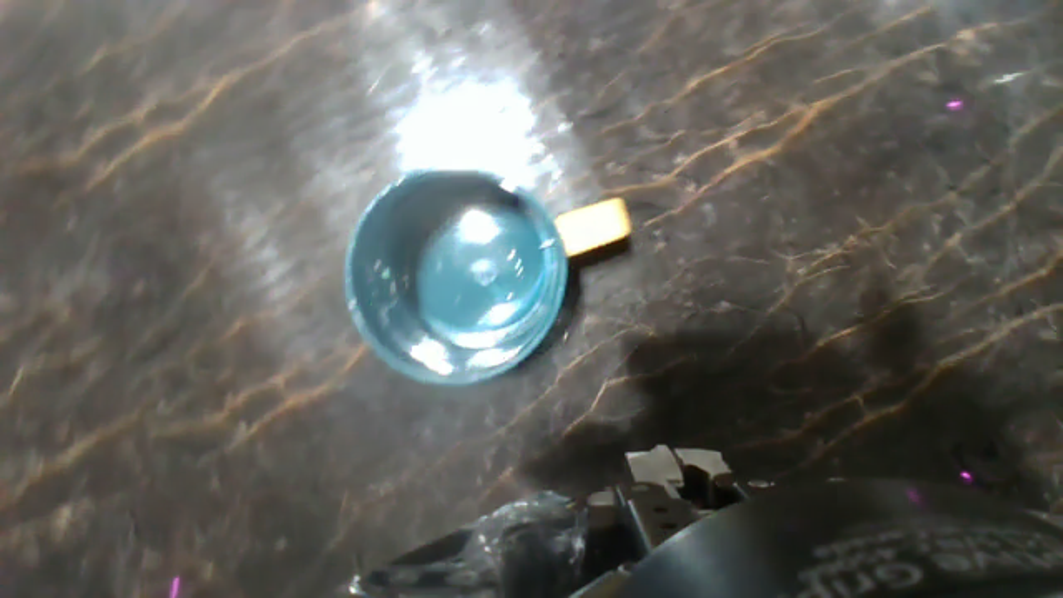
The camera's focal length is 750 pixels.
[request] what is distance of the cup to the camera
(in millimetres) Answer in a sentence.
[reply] The depth of the cup is 372mm.
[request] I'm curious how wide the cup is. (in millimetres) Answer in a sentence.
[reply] To fit around the cup, the fingers should spread 100mm.
